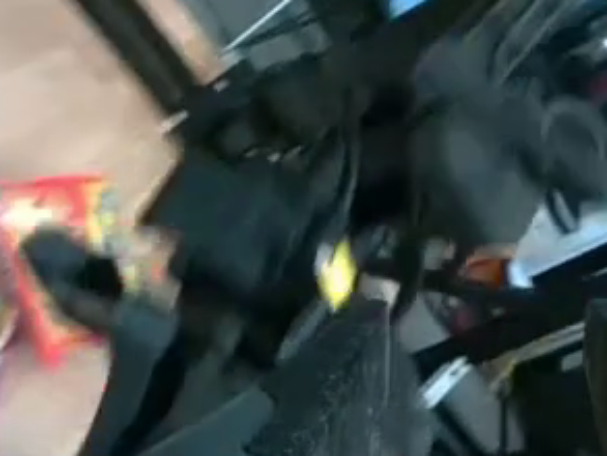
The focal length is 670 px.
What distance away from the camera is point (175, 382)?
269 mm

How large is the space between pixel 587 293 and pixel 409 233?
1.658ft

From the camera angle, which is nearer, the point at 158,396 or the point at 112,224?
the point at 158,396

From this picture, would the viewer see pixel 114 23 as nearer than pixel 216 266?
No

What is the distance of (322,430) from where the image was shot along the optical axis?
0.066 meters

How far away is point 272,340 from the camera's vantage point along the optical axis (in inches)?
10.28

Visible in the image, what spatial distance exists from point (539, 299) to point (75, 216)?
485 millimetres

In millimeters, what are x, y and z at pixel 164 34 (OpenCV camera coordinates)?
(-152, -218, 785)

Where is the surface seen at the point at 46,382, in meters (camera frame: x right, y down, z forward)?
(-0.177, 0.108, 0.512)

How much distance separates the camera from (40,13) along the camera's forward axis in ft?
2.196

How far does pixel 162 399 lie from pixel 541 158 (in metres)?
0.183

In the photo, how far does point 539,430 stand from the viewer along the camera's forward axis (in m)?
3.158

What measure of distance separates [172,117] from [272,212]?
53.3cm

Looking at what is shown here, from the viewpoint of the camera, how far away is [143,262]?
631 mm

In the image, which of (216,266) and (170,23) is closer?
(216,266)

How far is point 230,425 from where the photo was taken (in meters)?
0.068

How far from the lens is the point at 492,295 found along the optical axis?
2.457 ft

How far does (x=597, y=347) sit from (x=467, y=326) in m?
0.742

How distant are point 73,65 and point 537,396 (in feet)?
10.171

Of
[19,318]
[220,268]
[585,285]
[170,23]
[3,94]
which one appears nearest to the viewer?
[220,268]

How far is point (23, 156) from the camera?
584 millimetres

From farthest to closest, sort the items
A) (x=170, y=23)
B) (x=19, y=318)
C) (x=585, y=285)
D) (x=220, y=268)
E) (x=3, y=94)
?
(x=170, y=23)
(x=585, y=285)
(x=3, y=94)
(x=19, y=318)
(x=220, y=268)

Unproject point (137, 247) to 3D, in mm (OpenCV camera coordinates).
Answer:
(-144, 17, 634)
